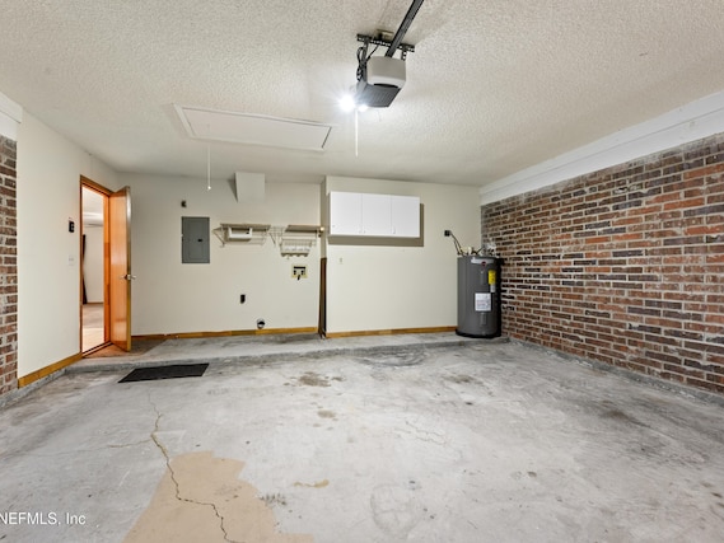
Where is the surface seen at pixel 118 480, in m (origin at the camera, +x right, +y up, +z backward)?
(-1.31, -1.12, -1.71)

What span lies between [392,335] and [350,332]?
2.26 feet

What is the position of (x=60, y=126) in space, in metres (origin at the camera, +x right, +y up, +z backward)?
(-3.01, 1.45, -3.18)

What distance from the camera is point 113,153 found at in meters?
3.93

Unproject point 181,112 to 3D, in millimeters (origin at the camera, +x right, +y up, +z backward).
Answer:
(-1651, 1447, -2931)

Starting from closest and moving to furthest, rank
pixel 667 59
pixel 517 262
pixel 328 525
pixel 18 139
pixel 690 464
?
1. pixel 328 525
2. pixel 690 464
3. pixel 667 59
4. pixel 18 139
5. pixel 517 262

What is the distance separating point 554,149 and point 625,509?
375 centimetres

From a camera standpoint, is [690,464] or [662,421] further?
[662,421]

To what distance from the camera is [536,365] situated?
3915 millimetres

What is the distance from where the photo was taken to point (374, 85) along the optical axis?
2160 mm

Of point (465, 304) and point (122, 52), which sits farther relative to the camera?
point (465, 304)

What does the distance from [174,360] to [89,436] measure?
5.41ft

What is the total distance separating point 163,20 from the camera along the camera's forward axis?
187 centimetres

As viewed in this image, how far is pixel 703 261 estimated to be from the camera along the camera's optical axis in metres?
2.93

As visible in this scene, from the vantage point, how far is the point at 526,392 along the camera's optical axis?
3.06m

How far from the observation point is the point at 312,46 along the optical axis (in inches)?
83.0

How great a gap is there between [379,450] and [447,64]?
2.65 m

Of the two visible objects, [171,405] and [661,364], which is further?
[661,364]

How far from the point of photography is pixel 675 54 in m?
2.25

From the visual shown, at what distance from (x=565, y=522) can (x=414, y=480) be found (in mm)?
695

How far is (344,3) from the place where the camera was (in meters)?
1.78

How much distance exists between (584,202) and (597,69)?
1974 mm

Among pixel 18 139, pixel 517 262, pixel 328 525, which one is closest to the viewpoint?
pixel 328 525
